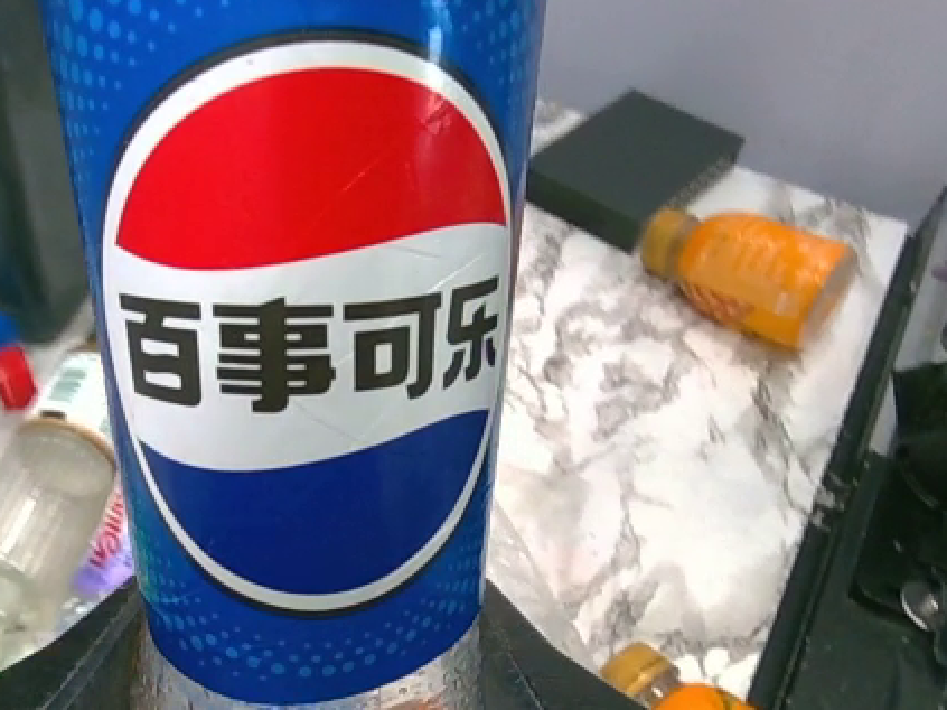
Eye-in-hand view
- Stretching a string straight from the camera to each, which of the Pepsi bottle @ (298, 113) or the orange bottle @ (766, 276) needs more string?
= the orange bottle
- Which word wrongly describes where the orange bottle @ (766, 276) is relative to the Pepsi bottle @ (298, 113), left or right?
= left
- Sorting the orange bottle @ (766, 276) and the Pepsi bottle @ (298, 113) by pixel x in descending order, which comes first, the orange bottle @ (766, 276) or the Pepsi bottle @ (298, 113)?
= the orange bottle
